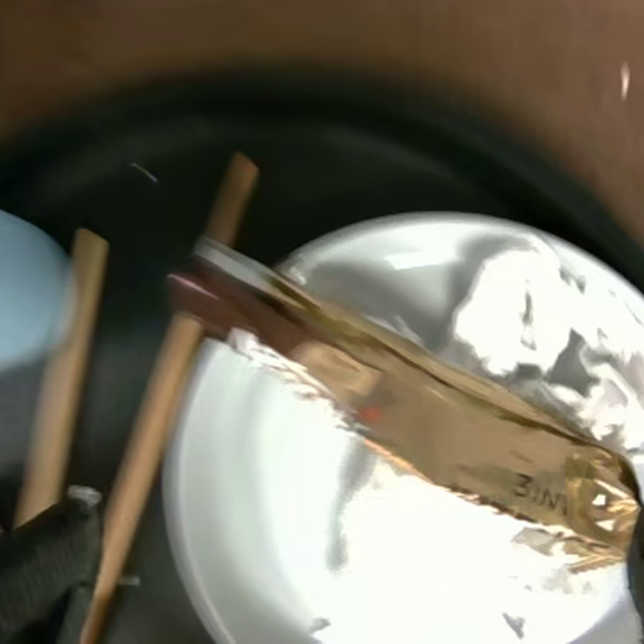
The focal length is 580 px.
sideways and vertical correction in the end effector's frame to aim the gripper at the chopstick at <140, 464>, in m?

0.086 m to the left; 0.074 m down

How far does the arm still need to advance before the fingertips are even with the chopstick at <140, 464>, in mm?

110 mm

